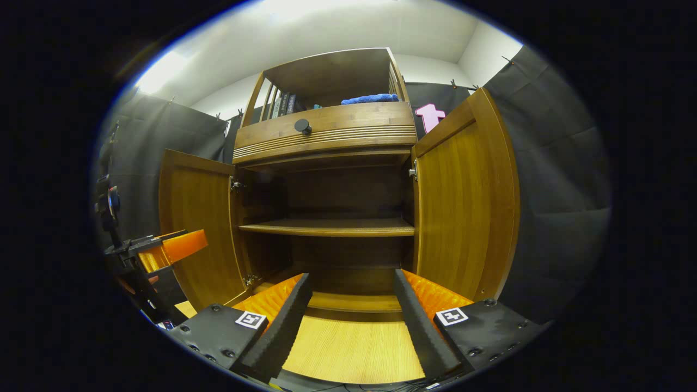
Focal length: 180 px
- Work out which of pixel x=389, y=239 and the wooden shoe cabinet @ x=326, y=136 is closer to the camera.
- The wooden shoe cabinet @ x=326, y=136.
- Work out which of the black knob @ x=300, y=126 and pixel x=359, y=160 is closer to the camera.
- The black knob @ x=300, y=126.
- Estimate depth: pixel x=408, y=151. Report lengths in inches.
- Roughly 16.6in.
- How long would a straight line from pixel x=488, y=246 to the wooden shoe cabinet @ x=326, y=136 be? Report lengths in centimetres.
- ~44.8cm
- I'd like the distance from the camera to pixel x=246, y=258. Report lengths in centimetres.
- That's 52.7cm.
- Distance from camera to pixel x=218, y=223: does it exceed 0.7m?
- No
